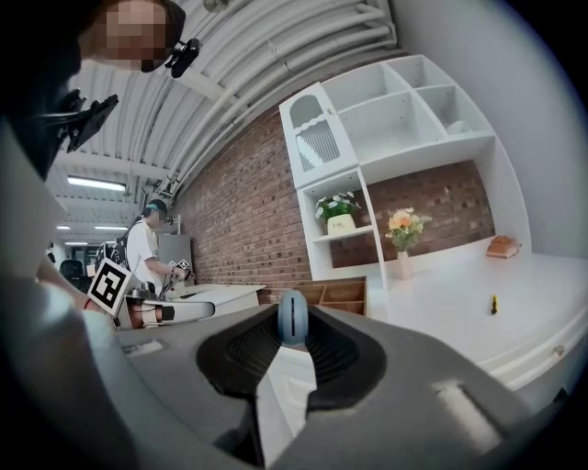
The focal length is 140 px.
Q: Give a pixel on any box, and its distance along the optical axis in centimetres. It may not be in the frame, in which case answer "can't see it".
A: (342, 286), 31 centimeters
